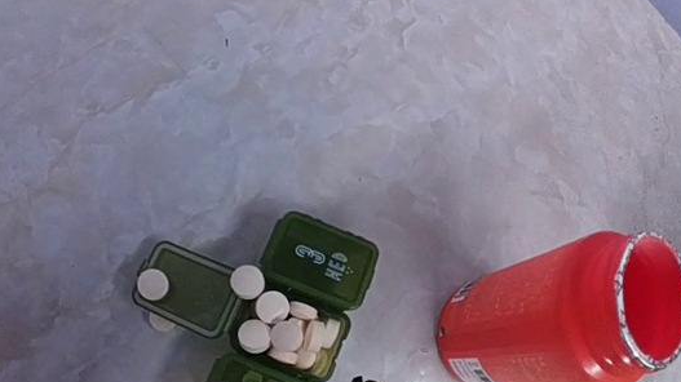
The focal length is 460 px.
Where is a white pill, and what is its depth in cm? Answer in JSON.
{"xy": [247, 278], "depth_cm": 16.3}
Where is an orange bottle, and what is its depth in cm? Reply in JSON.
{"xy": [591, 315], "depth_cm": 10.4}
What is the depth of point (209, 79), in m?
0.22
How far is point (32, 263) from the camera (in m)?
0.17
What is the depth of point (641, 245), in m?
0.11
